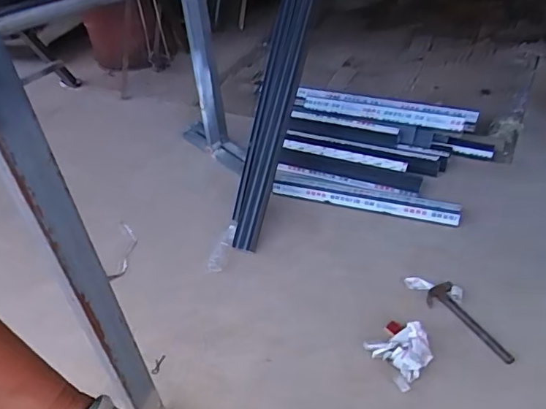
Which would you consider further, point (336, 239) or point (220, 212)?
point (220, 212)

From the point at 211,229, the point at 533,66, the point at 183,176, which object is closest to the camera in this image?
the point at 211,229

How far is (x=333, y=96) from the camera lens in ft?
7.08

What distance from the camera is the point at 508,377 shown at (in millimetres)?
1298

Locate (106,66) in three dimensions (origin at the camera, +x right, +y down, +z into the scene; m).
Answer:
(-0.944, -0.781, 2.690)

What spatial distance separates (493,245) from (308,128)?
2.821 ft

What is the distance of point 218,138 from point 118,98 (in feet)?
2.75

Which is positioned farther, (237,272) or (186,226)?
(186,226)

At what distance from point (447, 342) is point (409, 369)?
171mm

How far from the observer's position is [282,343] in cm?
140.3

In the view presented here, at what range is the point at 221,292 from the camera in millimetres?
1567

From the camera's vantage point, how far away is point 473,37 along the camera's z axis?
2615mm

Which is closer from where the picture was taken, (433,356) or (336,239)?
(433,356)

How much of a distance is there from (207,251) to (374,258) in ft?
1.88

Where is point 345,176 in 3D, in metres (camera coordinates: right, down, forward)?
(0.295, -0.115, 1.982)

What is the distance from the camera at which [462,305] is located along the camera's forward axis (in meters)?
1.47

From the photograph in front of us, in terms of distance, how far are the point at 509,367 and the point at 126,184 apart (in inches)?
61.12

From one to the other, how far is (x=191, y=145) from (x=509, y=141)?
1375mm

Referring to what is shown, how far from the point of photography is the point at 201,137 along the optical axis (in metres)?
2.18

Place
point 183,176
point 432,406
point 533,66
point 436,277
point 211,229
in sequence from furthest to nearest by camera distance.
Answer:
1. point 533,66
2. point 183,176
3. point 211,229
4. point 436,277
5. point 432,406

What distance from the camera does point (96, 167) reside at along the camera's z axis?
2148 millimetres

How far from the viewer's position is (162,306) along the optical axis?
1.53m

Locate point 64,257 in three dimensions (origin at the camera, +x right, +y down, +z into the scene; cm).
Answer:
(-35.6, 9.0, 80.7)
